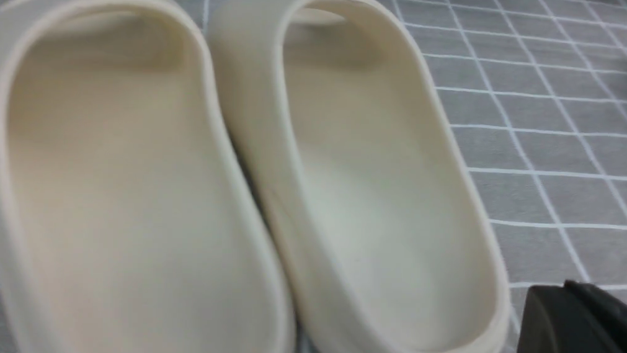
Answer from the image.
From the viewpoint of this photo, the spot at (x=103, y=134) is 26cm away.
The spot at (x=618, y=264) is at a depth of 29cm.
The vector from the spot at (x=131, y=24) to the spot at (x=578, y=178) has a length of 27cm.
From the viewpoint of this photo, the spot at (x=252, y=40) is 25cm away.
